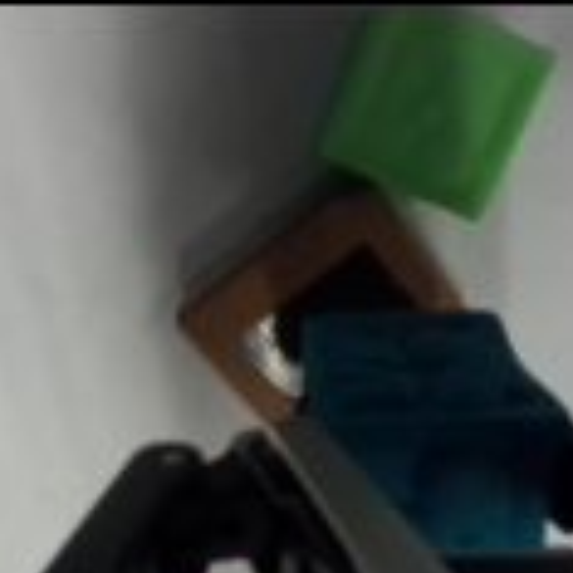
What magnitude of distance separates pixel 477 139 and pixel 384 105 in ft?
0.11

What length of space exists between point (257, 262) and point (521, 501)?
12.2cm

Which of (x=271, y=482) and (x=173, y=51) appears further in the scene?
(x=173, y=51)

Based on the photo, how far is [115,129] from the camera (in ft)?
0.77

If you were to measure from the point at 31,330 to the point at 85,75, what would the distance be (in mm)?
106

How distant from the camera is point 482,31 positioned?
18.4cm

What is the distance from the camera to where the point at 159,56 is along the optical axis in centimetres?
22.9

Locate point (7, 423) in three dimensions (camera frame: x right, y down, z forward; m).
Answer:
(-0.125, 0.062, 0.262)

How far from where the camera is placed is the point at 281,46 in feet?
0.76

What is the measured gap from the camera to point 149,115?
0.23 m

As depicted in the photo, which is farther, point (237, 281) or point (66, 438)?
point (66, 438)

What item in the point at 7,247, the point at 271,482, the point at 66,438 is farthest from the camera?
the point at 66,438

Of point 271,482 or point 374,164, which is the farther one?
point 374,164

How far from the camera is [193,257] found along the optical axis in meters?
0.25

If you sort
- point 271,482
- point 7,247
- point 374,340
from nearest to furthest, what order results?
point 271,482 < point 374,340 < point 7,247

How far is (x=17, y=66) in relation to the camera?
0.23 meters

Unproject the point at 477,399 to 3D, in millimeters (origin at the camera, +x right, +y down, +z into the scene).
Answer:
(41, 24, 125)

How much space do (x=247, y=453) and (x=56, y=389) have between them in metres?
0.18

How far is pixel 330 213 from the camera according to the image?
0.687 ft

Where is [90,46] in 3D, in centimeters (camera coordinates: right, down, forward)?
(-7.3, -8.9, 22.7)

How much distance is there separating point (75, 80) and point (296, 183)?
0.09m

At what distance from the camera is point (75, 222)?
24.2 cm
